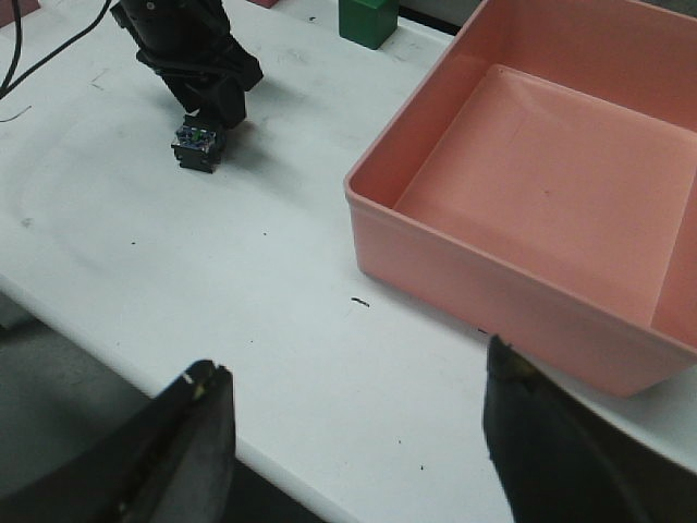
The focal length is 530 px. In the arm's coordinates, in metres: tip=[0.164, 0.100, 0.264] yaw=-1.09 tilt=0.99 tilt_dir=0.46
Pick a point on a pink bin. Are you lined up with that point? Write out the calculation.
Pink bin: pixel (522, 185)
Going straight down, the gripper lands: below the picture
Gap right in the picture ≈ 0.157 m
Gap up in the picture ≈ 0.281 m
Picture right, in the arm's axes = (cos(yaw), sin(yaw)) = (cos(-1.09), sin(-1.09)) = (0.462, -0.887)
Picture up, in the arm's axes = (-sin(yaw), cos(yaw)) = (0.887, 0.462)
Move = gap right · picture right + gap up · picture up = 0.157 · (0.462, -0.887) + 0.281 · (0.887, 0.462) = (0.322, -0.009) m
New position = tip + move = (0.164, 0.100) + (0.322, -0.009) = (0.486, 0.091) m
Length of the move = √(0.322² + (-0.009)²) = 0.322 m
Lined up (within 0.02 m)? 0.322 ≥ 0.02, so no
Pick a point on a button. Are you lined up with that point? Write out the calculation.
Button: pixel (197, 145)
Going straight down, the gripper lands: below the picture
Gap right in the picture ≈ -0.129 m
Gap up in the picture ≈ 0.305 m
Picture right, in the arm's axes = (cos(yaw), sin(yaw)) = (cos(-1.09), sin(-1.09)) = (0.462, -0.887)
Picture up, in the arm's axes = (-sin(yaw), cos(yaw)) = (0.887, 0.462)
Move = gap right · picture right + gap up · picture up = -0.129 · (0.462, -0.887) + 0.305 · (0.887, 0.462) = (0.211, 0.255) m
New position = tip + move = (0.164, 0.100) + (0.211, 0.255) = (0.375, 0.355) m
Length of the move = √(0.211² + 0.255²) = 0.331 m
Lined up (within 0.02 m)? 0.331 ≥ 0.02, so no
